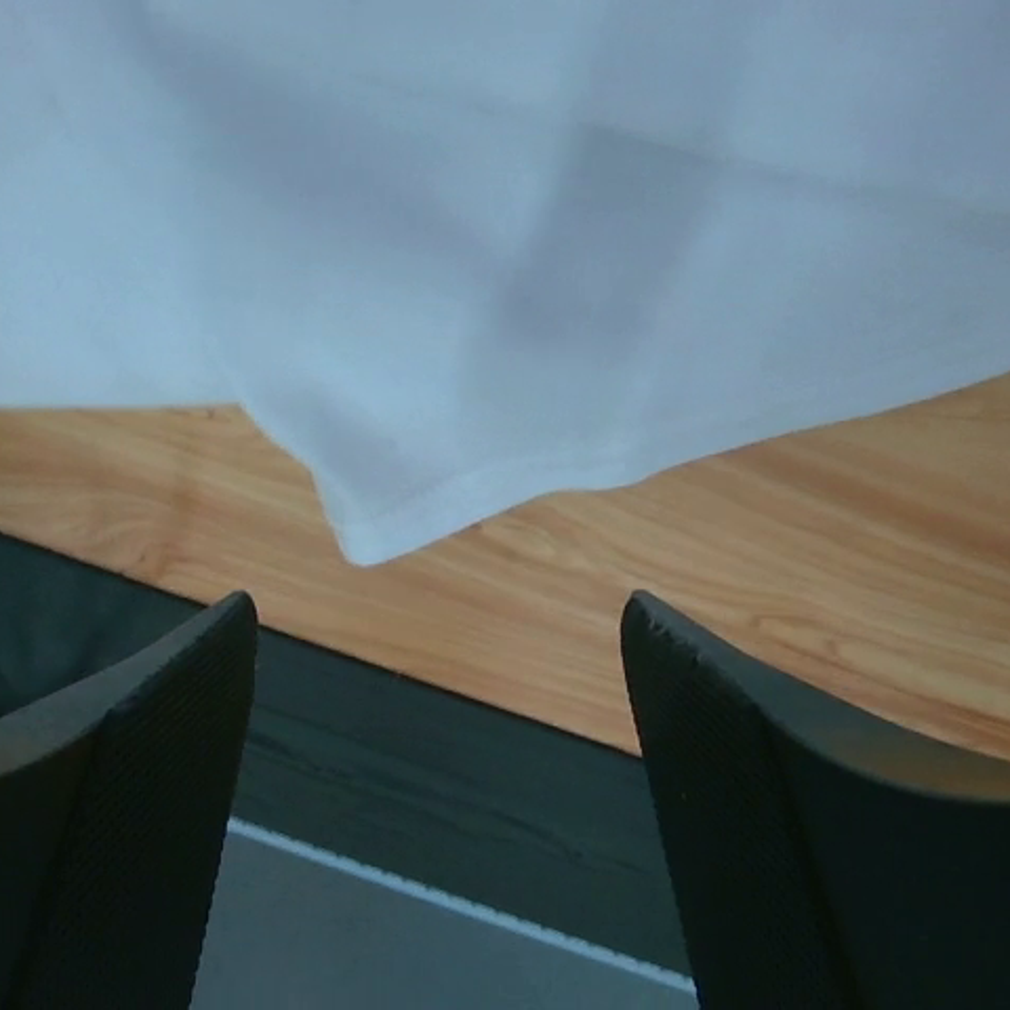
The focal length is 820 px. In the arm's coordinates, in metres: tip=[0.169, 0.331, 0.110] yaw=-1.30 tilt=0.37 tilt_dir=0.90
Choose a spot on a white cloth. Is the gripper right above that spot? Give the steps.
White cloth: pixel (501, 253)
Spot straight below the gripper: (519, 396)
Offset right in the image ≈ -0.006 m
Offset up in the image ≈ 0.039 m
Image right, in the arm's axes = (cos(yaw), sin(yaw)) = (cos(-1.30), sin(-1.30)) = (0.267, -0.964)
Image up, in the arm's axes = (-sin(yaw), cos(yaw)) = (0.964, 0.267)
Move = offset right × image right + offset up × image up = -0.006 × (0.267, -0.964) + 0.039 × (0.964, 0.267) = (0.036, 0.016) m
New position = tip + move = (0.169, 0.331) + (0.036, 0.016) = (0.205, 0.347) m
Length of the move = √(0.036² + 0.016²) = 0.039 m
Lined up (within 0.02 m)? 0.039 ≥ 0.02, so no
